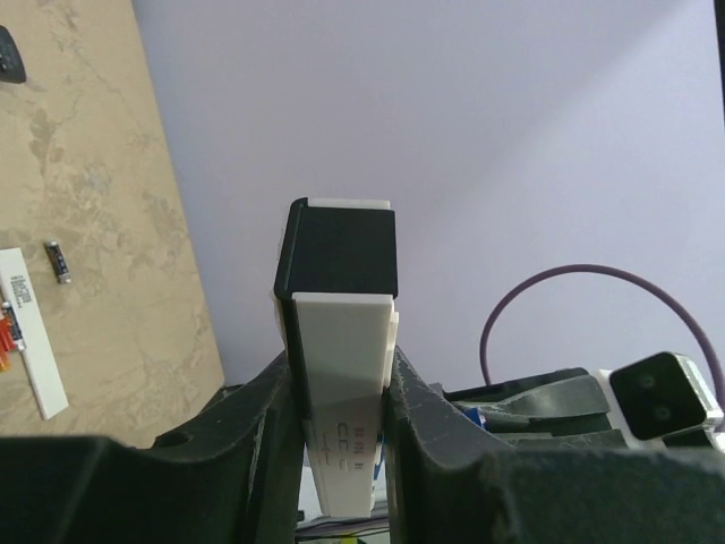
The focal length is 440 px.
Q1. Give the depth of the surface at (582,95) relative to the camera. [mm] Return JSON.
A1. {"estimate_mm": 739}

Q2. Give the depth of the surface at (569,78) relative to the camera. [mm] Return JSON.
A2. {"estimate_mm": 736}

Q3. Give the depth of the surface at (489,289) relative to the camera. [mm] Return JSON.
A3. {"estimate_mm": 796}

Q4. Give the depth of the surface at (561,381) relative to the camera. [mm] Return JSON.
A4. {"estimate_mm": 243}

